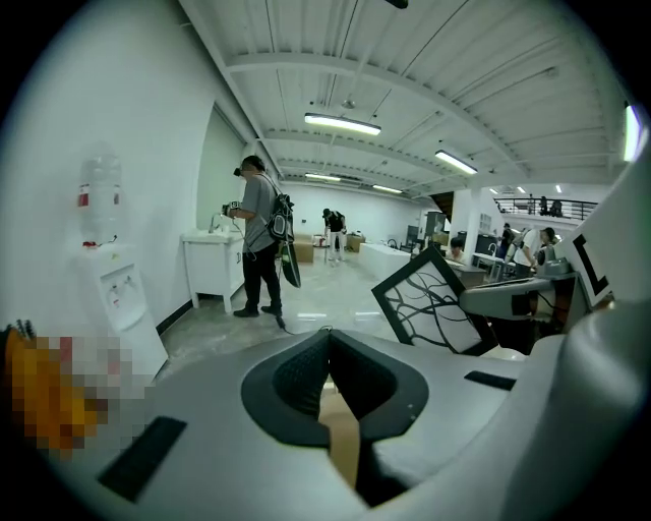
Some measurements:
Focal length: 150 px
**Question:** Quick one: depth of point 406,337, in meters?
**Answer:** 0.190 meters

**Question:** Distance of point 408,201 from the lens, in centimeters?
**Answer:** 516.7 centimeters

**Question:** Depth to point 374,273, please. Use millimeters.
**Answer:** 3332 millimeters

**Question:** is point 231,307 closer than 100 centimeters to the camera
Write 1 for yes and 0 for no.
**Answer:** 0

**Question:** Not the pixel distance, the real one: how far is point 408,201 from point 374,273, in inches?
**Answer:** 142.6 inches

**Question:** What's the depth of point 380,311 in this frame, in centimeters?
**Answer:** 184.6 centimeters

